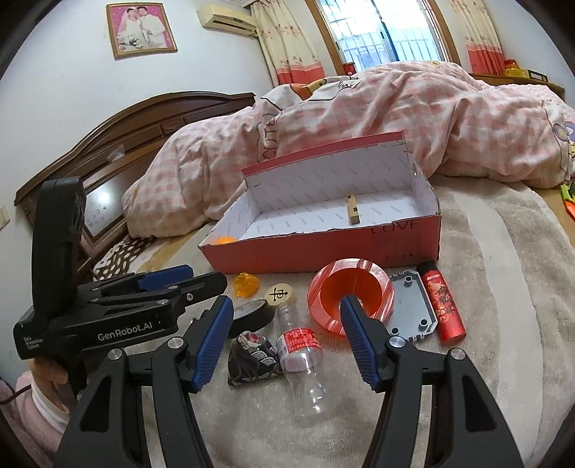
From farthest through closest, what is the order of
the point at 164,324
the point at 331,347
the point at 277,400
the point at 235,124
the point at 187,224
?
the point at 187,224, the point at 235,124, the point at 331,347, the point at 277,400, the point at 164,324

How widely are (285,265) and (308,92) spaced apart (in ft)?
1.163

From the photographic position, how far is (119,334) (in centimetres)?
8.4

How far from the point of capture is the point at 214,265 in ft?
0.938

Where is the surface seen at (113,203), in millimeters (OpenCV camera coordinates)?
(-804, -179, 775)

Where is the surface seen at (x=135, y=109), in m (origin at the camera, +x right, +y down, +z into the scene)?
(-0.874, -0.761, 0.870)

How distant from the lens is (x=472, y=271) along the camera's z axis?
14.7cm

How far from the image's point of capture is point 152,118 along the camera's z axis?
3.278 feet

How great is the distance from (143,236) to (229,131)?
0.393 m

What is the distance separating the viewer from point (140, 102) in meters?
0.884

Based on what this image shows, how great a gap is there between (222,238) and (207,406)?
0.209 meters

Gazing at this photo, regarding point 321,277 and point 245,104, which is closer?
point 321,277

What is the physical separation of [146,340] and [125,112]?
1.342 metres

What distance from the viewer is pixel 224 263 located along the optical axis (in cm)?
27.5

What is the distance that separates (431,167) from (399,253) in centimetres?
18.2

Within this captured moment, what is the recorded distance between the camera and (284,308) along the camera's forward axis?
0.590ft

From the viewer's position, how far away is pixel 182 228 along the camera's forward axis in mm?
494

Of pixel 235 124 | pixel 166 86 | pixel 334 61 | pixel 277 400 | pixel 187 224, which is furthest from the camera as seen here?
pixel 334 61

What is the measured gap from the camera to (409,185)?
0.293 metres

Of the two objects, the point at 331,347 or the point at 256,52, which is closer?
the point at 331,347

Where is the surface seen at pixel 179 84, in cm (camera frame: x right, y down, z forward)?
(-79.3, -114.5, 116.3)

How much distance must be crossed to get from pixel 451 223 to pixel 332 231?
0.499ft

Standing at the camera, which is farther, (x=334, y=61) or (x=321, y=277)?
(x=334, y=61)
